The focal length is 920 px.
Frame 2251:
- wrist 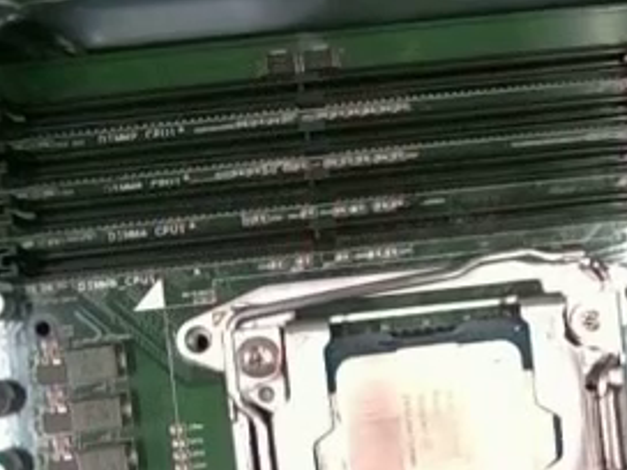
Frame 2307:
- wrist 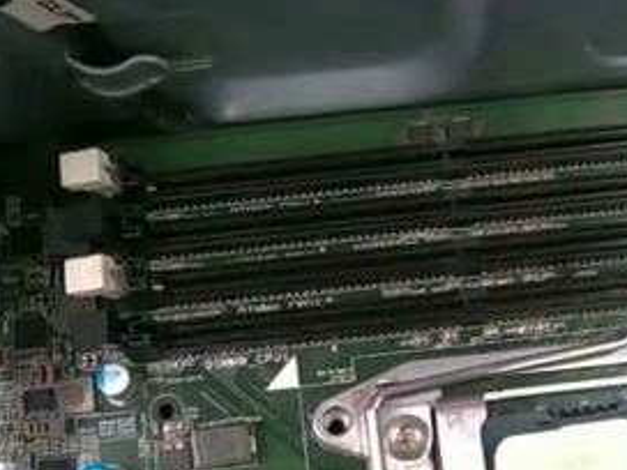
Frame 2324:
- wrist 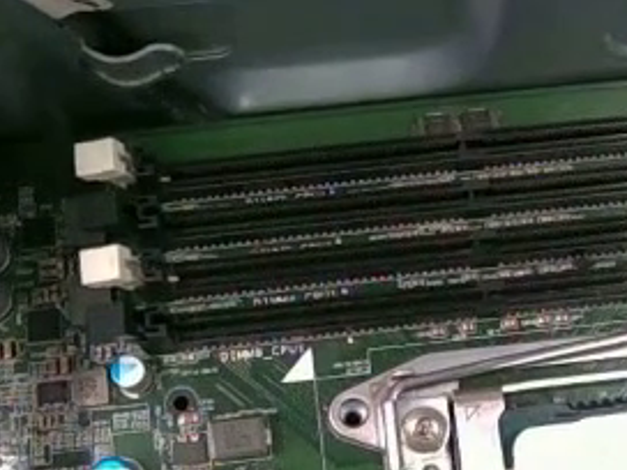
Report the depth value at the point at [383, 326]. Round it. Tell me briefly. 18 cm or so.
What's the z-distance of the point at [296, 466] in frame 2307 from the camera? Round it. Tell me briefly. The camera is 17 cm from the point at [296, 466] in frame 2307.
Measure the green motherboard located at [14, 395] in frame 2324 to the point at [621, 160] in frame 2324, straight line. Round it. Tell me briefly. approx 13 cm
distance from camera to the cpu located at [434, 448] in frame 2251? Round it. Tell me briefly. Somewhere near 18 cm.
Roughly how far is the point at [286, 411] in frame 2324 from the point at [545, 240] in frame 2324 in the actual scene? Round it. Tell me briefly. Somewhere around 6 cm.
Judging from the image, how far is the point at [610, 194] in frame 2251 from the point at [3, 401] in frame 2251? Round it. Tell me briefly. Around 13 cm, point to point.
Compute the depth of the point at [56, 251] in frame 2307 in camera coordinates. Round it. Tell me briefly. Maybe 19 cm.
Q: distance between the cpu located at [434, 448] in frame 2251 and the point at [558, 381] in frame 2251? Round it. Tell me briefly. It's about 3 cm.
